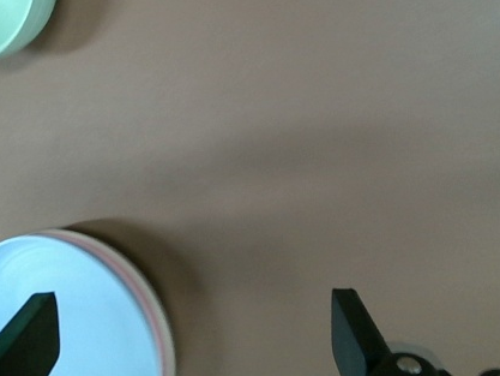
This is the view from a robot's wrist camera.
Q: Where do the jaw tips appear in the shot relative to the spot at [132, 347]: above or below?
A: In the shot, the jaw tips are above the spot at [132, 347].
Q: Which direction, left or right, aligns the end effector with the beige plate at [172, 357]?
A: Easy: left.
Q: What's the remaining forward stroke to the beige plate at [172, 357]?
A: 17.7 centimeters or so.
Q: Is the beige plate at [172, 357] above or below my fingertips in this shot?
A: In the shot, the beige plate at [172, 357] is below the fingertips.
